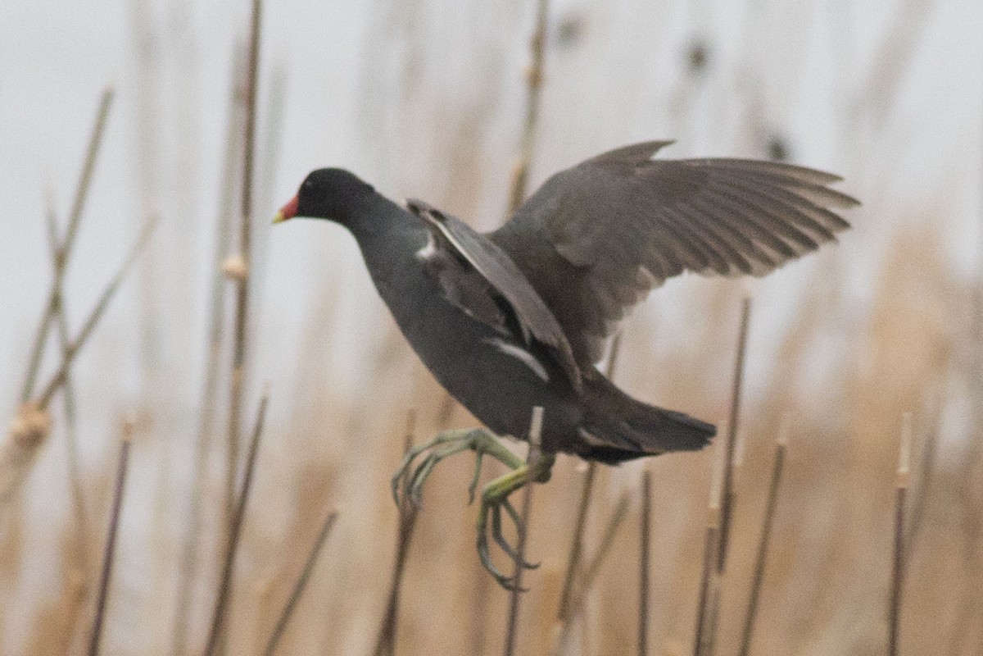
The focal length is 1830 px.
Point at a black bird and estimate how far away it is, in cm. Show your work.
Location: (565, 291)
Opposite edges: (416, 346), (849, 197)
Size in pixels = sqrt((849 - 416)^2 + (346 - 197)^2) = 458 px
True size ≈ 25.0 cm
Depth = focal length * true size / size in pixels = 1830 * 25.0 / 458 = 99.9 cm
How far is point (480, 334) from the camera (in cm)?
96.3
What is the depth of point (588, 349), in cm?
103.9
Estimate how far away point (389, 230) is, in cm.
97.3
